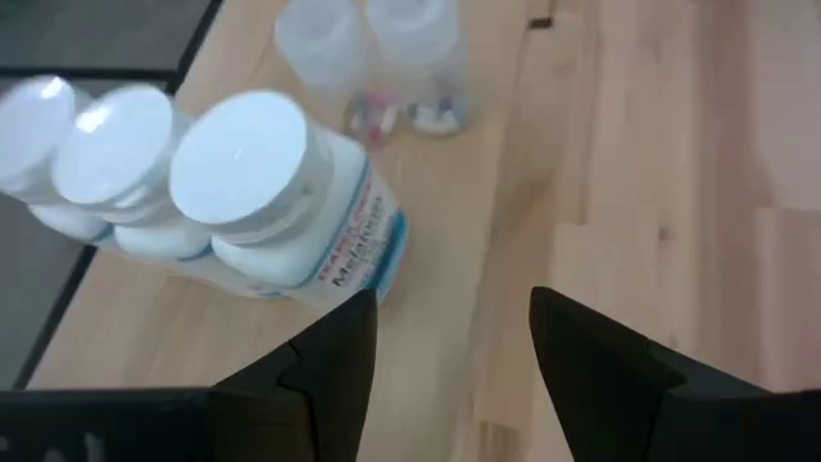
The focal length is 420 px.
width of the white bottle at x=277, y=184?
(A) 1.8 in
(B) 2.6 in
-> (A)
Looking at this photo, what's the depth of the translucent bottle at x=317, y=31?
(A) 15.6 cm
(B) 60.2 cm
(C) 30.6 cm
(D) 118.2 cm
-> (A)
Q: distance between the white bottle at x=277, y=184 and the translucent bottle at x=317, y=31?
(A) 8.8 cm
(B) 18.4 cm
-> (A)
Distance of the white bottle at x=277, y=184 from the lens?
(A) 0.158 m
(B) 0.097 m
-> (B)
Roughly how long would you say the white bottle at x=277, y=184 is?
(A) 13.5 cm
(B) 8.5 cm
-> (B)
